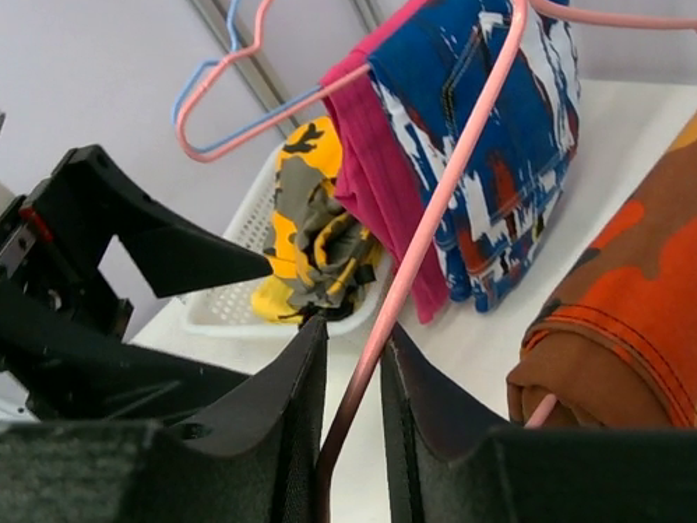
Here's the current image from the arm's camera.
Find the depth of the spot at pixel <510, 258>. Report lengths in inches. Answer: About 21.0 inches
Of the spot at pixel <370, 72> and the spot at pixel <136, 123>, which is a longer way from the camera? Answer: The spot at pixel <136, 123>
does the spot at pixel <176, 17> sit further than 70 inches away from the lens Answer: No
